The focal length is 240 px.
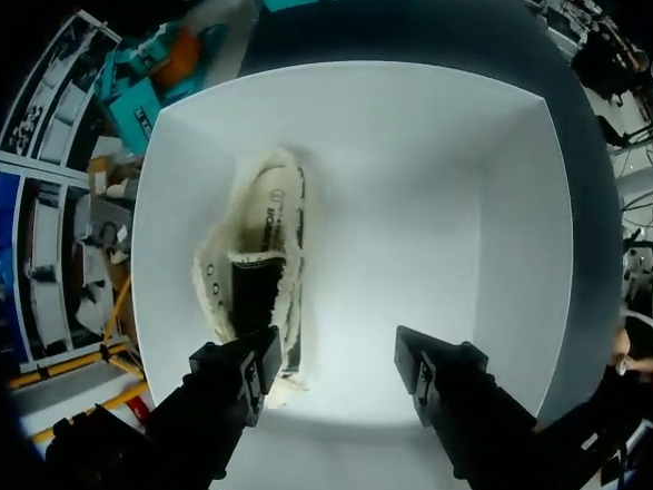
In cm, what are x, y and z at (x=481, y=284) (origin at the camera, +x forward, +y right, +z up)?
(21.2, 16.6, -4.3)

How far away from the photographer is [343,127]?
0.631 feet

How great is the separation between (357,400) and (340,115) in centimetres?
29.5

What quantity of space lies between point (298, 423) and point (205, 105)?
0.36m

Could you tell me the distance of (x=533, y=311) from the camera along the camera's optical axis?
0.379ft

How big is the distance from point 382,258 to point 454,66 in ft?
0.97

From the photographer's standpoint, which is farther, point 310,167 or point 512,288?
point 310,167

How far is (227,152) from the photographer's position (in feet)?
0.79

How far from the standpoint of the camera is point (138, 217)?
0.14 meters

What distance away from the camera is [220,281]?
0.600 ft

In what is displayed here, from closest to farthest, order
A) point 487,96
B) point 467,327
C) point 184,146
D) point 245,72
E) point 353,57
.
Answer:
point 487,96 < point 184,146 < point 467,327 < point 353,57 < point 245,72

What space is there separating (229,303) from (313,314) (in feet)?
0.30

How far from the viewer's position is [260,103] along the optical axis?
0.495ft

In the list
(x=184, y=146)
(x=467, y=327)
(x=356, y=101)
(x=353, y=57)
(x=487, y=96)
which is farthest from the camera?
(x=353, y=57)

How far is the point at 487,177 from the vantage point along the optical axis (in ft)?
0.65

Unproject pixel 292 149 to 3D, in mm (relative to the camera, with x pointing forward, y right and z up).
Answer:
(242, -38, 104)

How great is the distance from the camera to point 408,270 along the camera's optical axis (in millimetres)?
228

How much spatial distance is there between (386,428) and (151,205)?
34.4cm

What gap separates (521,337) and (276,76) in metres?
0.26

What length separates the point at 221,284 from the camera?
0.602ft

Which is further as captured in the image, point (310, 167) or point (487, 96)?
point (310, 167)

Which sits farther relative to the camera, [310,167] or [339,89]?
[310,167]

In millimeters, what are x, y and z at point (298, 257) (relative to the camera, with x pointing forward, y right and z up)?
(168, -20, -9)
